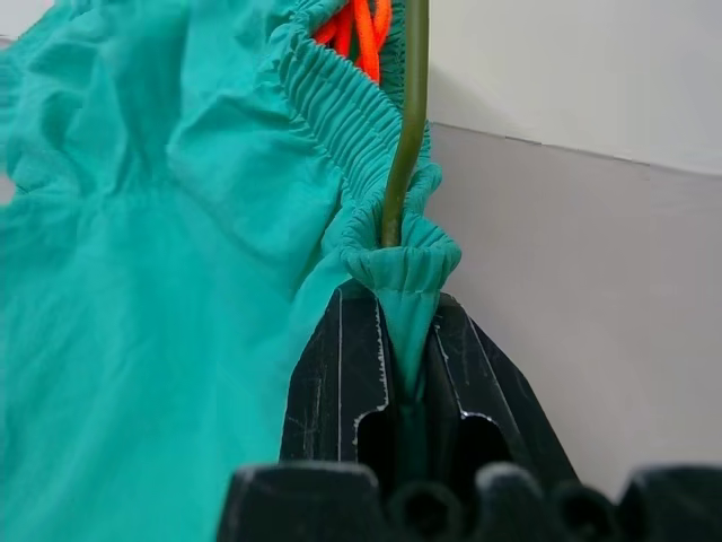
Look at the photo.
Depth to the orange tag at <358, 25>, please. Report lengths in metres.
0.119 m
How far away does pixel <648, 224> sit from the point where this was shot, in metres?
0.296 m
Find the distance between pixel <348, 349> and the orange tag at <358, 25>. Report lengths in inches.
3.7 in
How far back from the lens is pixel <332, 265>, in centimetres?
10.6 cm
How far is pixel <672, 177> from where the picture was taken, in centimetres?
31.6 cm
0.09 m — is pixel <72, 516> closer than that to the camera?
no
